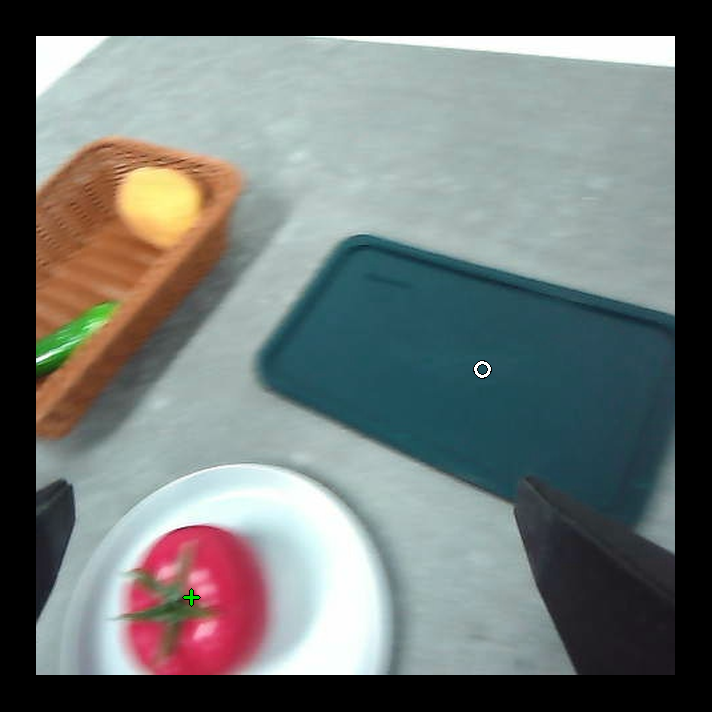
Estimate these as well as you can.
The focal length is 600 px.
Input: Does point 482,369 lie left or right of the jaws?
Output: right
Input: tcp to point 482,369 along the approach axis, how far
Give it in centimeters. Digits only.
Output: 26.7
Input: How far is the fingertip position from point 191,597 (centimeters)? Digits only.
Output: 20.8
